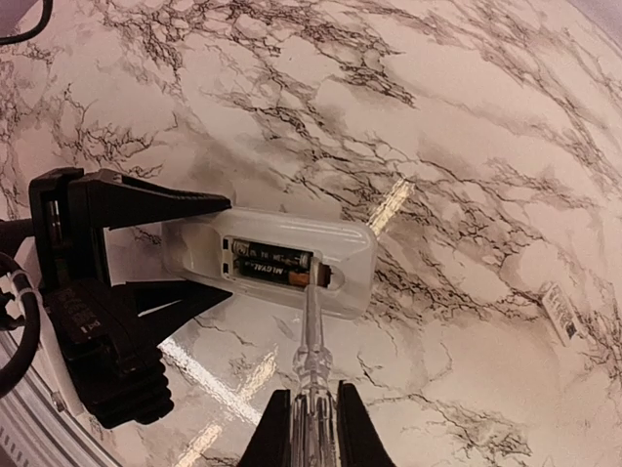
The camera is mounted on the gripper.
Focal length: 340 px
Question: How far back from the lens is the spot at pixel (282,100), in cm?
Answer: That's 25 cm.

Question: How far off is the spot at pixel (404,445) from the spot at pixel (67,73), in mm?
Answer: They're about 466 mm apart.

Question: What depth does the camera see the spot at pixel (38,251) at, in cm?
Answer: Depth: 11 cm.

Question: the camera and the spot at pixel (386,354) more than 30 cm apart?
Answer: No

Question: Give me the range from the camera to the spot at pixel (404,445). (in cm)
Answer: 21 cm.

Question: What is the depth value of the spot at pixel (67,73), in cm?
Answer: Estimated at 27 cm.

